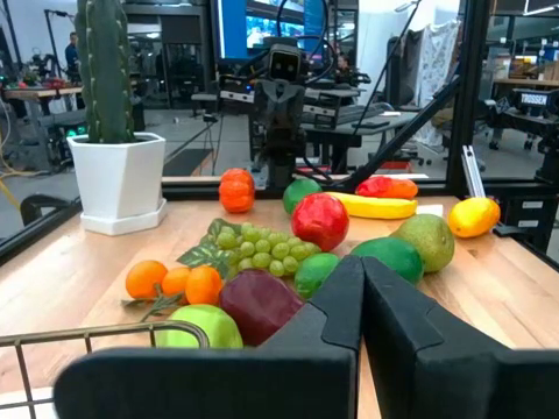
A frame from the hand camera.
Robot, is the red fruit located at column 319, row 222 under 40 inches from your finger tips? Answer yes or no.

Yes.

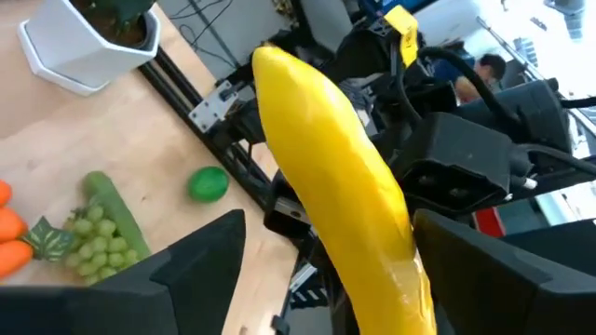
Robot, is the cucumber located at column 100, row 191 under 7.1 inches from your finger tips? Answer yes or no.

No.

